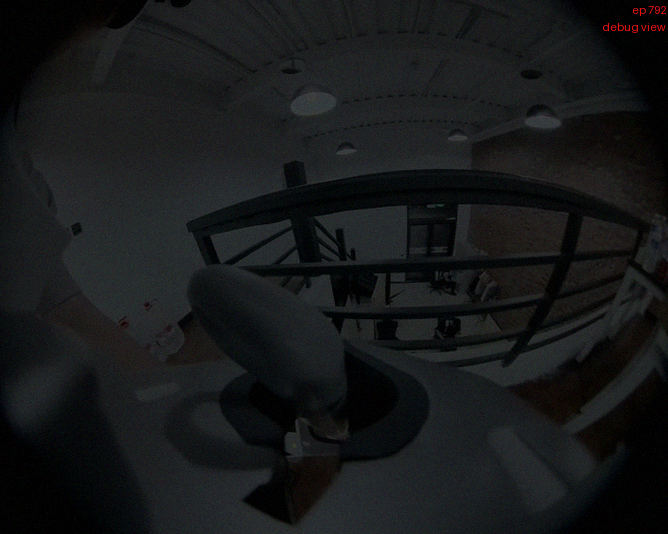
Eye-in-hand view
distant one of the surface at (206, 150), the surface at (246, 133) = The surface at (246, 133).
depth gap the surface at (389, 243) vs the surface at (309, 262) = 12.9 feet.
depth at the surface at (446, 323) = 10.4 feet.
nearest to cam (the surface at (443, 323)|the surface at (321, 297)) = The surface at (321, 297).
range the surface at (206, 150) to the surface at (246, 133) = 3.3 feet.
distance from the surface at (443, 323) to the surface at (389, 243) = 10.9 feet.
